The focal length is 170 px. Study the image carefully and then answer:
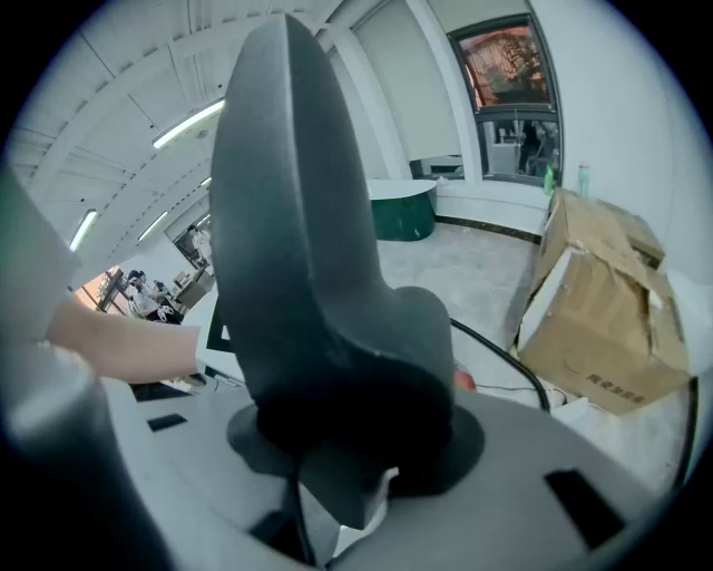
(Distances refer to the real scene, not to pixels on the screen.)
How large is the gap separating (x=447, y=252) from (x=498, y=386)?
3.793 feet

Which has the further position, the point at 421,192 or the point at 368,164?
the point at 368,164

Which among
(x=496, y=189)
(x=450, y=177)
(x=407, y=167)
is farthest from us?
(x=407, y=167)

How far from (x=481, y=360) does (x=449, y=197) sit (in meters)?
1.590

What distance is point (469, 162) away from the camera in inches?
44.24

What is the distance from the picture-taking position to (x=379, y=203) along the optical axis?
5.069ft

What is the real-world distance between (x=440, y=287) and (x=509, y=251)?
0.747 metres

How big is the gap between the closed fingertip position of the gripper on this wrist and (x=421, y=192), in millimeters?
1642

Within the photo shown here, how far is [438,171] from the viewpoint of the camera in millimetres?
1667

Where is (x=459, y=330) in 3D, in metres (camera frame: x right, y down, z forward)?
(0.595, 0.254, 0.893)

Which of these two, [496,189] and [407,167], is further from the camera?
[407,167]

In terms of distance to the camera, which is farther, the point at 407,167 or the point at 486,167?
the point at 407,167

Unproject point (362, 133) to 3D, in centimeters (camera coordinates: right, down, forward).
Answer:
(4.7, -206.6, 177.3)

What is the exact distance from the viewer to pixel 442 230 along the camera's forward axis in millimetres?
1698

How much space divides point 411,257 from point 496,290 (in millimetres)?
802

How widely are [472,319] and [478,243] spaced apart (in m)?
0.847

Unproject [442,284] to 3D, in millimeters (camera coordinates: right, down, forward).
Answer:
(635, -22, 1194)

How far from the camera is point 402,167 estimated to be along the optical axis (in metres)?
1.766

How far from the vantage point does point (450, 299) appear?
107.9 centimetres

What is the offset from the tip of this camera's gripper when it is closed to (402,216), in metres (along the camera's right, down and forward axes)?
(0.441, -0.758, 1.458)

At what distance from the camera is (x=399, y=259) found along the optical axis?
1606 mm

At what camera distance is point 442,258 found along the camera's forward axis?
139.4 centimetres

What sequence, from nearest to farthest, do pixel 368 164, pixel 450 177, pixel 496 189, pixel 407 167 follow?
pixel 496 189 → pixel 450 177 → pixel 407 167 → pixel 368 164

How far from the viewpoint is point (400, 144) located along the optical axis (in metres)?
1.604

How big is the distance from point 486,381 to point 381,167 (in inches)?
99.06
